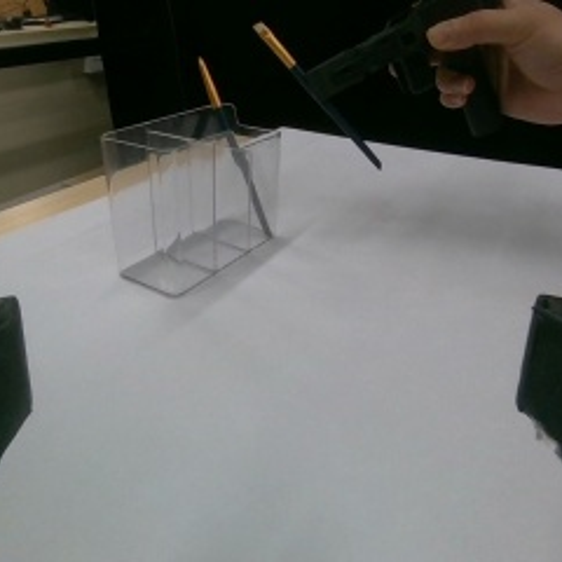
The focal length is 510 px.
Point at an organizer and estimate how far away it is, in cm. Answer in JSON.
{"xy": [195, 200], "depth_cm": 32.0}
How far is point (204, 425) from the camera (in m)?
0.241
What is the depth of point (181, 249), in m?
0.325
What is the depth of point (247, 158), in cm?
35.0
